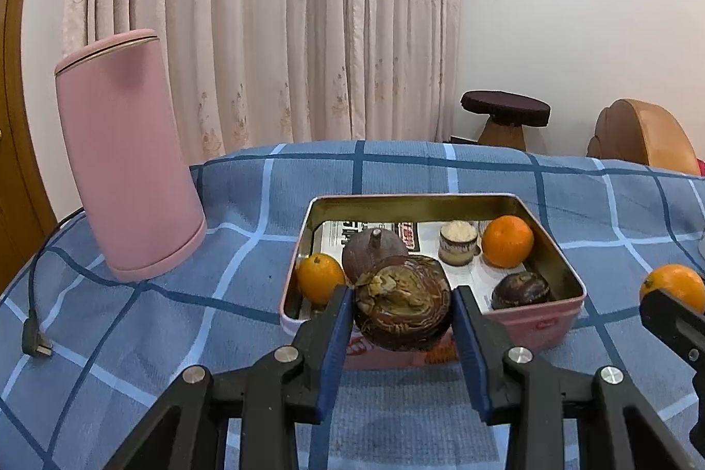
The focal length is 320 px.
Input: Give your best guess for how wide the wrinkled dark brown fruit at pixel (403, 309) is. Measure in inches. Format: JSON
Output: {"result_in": 1.4}
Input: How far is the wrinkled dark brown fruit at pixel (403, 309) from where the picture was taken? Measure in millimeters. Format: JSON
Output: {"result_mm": 106}
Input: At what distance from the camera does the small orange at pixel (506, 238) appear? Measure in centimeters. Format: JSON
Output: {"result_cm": 26.0}
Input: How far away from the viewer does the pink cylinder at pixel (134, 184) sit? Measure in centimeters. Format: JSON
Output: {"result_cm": 20.7}
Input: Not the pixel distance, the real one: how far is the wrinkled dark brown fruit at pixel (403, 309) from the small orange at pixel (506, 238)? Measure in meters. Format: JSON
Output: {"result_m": 0.179}
